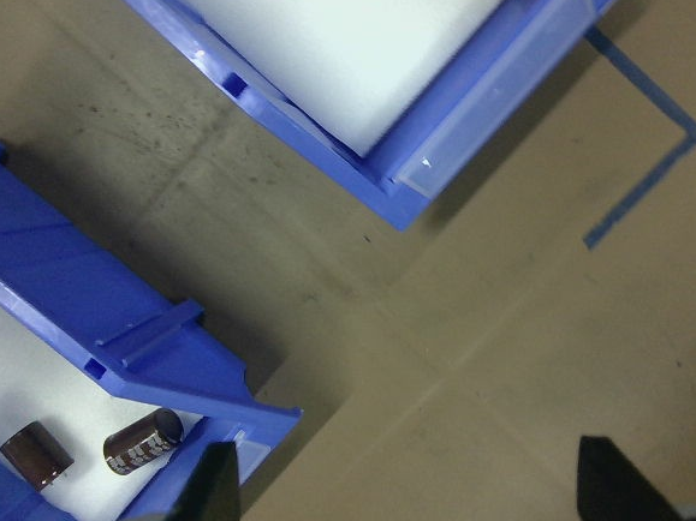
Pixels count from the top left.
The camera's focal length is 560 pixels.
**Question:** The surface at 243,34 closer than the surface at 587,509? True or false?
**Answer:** false

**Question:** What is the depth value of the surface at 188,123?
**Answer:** I'd estimate 40.2 cm.

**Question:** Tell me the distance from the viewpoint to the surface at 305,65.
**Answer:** Its depth is about 36.4 cm.

